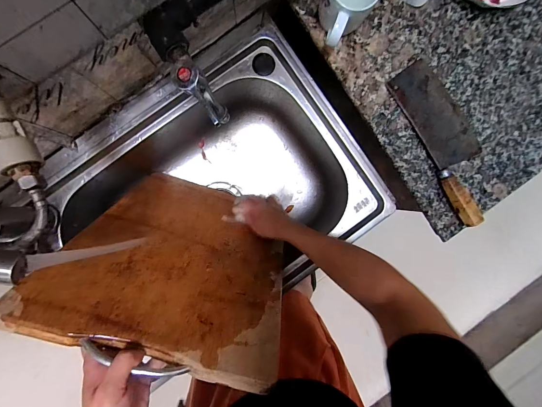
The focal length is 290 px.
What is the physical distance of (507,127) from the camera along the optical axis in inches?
19.54

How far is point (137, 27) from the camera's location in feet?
1.110

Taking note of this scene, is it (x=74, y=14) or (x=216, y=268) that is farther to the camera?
(x=216, y=268)

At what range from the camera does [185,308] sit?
354 mm

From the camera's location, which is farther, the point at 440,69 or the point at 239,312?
the point at 440,69

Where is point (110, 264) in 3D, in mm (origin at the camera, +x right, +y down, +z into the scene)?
(-206, 78, 375)

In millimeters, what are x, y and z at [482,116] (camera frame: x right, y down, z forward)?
(359, -147, 492)

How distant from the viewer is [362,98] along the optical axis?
47.8cm

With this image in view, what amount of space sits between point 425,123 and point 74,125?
54.9 centimetres

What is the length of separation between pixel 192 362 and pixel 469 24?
2.126 ft

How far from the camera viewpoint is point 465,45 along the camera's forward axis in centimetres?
48.9

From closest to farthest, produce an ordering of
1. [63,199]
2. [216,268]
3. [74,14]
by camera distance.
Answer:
[74,14]
[216,268]
[63,199]

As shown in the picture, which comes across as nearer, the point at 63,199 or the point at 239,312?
the point at 239,312

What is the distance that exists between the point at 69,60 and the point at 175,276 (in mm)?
279

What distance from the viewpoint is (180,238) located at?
463mm

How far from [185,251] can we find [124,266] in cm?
8.7

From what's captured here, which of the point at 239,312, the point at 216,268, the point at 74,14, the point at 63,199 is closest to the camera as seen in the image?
the point at 74,14

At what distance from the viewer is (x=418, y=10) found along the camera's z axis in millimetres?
480

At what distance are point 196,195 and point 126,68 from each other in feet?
0.876

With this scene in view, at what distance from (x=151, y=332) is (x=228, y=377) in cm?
9.5

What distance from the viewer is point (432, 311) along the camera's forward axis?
28.9cm

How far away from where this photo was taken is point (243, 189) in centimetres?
67.2

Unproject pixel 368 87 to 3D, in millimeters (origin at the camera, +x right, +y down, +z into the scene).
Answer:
(161, -191, 478)
